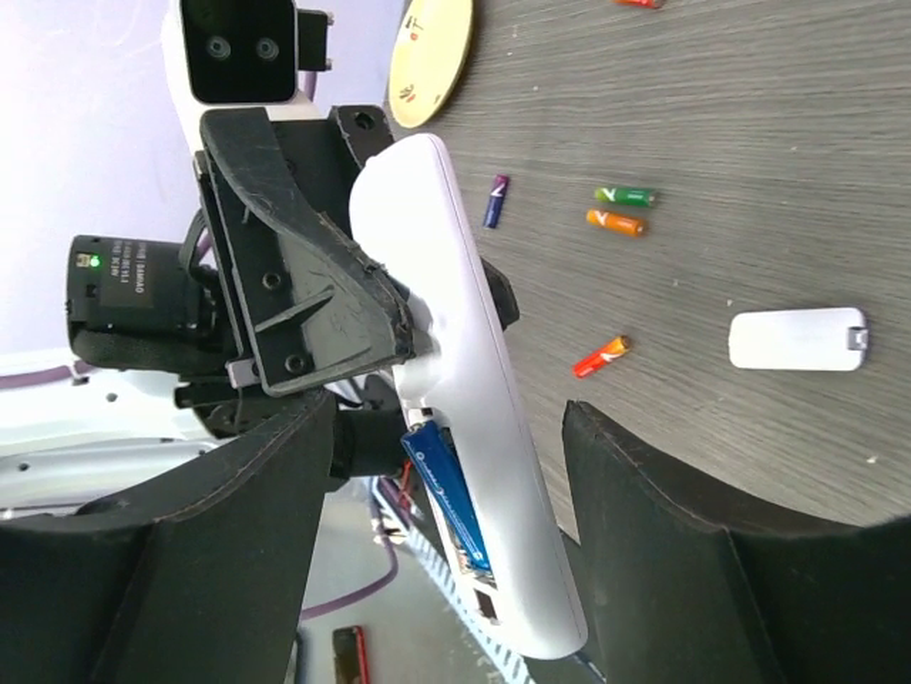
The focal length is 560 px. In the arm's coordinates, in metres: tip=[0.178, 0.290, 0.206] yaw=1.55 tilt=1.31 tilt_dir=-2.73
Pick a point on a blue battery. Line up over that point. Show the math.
Blue battery: at (424, 445)
Going straight down, the gripper lands at: (806, 428)
Error right in the image ≈ -0.001 m
Error up in the image ≈ -0.010 m
Image right, in the arm's axes = (cos(yaw), sin(yaw)) = (cos(1.55), sin(1.55)) = (0.021, 1.000)
Image up, in the arm's axes = (-sin(yaw), cos(yaw)) = (-1.000, 0.021)
Move = error right * image right + error up * image up = -0.001 * (0.021, 1.000) + (-0.010) * (-1.000, 0.021) = (0.010, -0.001) m
Goal = tip + move = (0.178, 0.290) + (0.010, -0.001) = (0.188, 0.289) m
Length of the move = sqrt(0.010^2 + (-0.001)^2) = 0.010 m
Lined up before the move (within 0.02 m)? 0.010 < 0.02, so yes
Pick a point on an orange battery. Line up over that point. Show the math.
Orange battery: at (618, 345)
Going straight down, the gripper lands at: (806, 428)
Error right in the image ≈ -0.092 m
Error up in the image ≈ 0.051 m
Image right, in the arm's axes = (cos(yaw), sin(yaw)) = (cos(1.55), sin(1.55)) = (0.021, 1.000)
Image up, in the arm's axes = (-sin(yaw), cos(yaw)) = (-1.000, 0.021)
Move = error right * image right + error up * image up = -0.092 * (0.021, 1.000) + 0.051 * (-1.000, 0.021) = (-0.053, -0.091) m
Goal = tip + move = (0.178, 0.290) + (-0.053, -0.091) = (0.125, 0.199) m
Length of the move = sqrt((-0.053)^2 + (-0.091)^2) = 0.105 m
Lined up before the move (within 0.02 m)? 0.105 >= 0.02, so no
